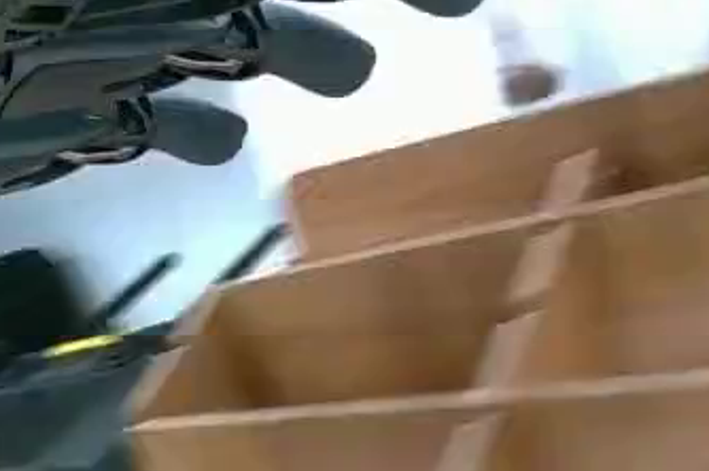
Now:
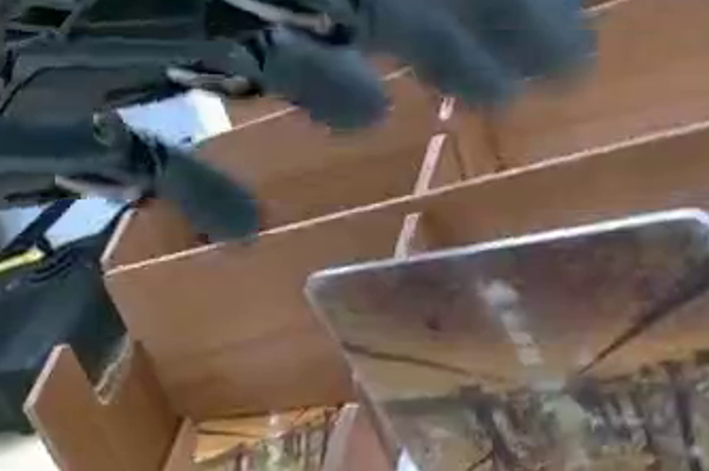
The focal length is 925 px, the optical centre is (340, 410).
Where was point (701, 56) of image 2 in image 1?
out of view
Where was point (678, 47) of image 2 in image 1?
out of view
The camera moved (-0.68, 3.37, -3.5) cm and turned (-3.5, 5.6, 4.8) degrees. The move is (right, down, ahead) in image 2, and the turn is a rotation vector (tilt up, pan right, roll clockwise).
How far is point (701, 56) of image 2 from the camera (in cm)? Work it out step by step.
In image 1: out of view, so can't triangulate
Estimated depth ≈ 21.3 cm
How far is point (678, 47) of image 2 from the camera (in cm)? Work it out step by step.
In image 1: out of view, so can't triangulate
Estimated depth ≈ 21.3 cm
